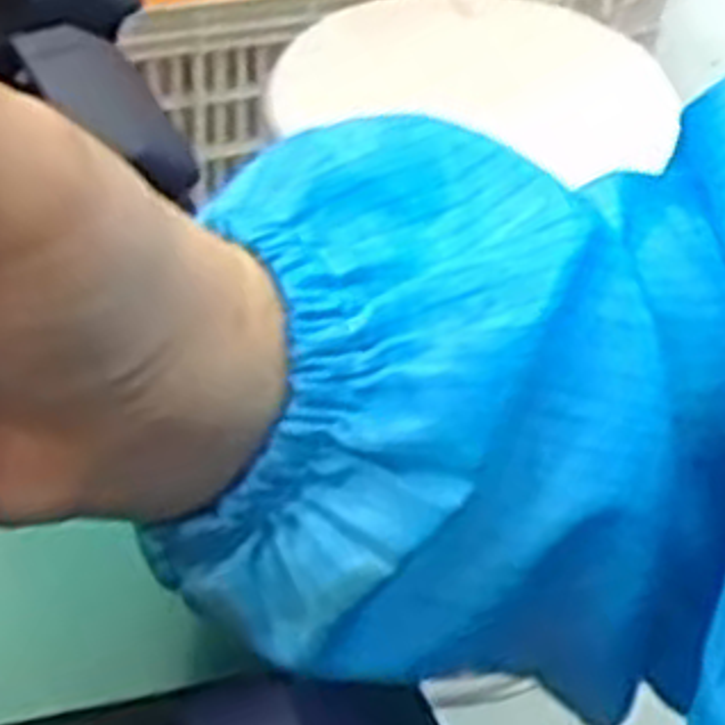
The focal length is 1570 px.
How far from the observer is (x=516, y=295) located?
0.312 m

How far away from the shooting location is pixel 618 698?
1.243 feet

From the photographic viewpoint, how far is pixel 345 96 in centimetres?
119.0

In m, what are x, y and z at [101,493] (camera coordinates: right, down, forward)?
(-0.049, 0.024, 0.299)

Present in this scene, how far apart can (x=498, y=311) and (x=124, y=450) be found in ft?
0.252

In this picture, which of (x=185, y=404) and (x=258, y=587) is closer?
(x=185, y=404)

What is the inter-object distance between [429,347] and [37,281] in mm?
84

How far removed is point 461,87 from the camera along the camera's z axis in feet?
4.156

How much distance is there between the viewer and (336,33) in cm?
115.5

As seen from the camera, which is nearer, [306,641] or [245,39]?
[306,641]

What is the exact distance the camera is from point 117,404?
27.7 centimetres

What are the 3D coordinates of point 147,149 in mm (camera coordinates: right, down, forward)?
(-62, -62, 454)

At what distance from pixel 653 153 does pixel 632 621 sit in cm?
107.8

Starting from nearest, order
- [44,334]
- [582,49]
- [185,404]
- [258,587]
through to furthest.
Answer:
[44,334]
[185,404]
[258,587]
[582,49]

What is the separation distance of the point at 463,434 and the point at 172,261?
0.221 feet

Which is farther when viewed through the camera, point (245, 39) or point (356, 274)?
point (245, 39)

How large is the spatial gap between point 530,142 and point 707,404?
3.296ft

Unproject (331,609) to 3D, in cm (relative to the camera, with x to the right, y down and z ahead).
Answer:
(-0.6, 4.7, 30.9)

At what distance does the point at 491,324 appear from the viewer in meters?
0.307

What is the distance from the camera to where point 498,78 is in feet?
4.176

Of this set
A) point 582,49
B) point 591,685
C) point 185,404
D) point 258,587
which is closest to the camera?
point 185,404

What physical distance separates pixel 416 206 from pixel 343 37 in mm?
856

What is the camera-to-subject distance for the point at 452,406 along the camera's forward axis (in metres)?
0.301
